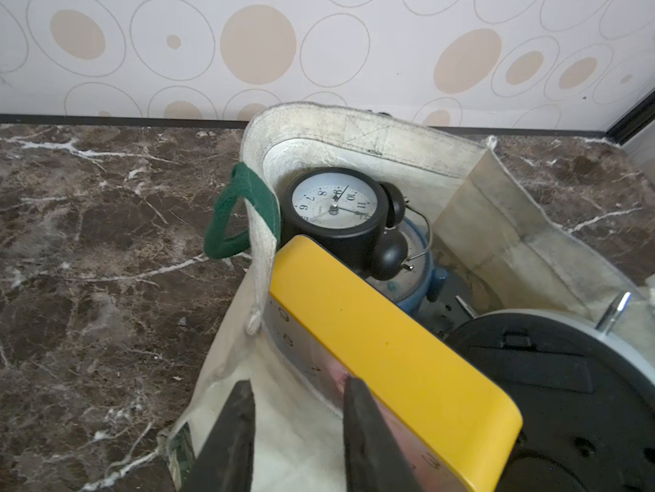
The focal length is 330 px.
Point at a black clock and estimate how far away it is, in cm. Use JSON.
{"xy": [345, 210], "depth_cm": 24.1}
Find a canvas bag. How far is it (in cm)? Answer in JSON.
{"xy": [540, 269], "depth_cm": 21.2}
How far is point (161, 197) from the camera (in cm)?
40.9
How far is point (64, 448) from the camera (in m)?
0.268
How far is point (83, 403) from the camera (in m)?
0.285
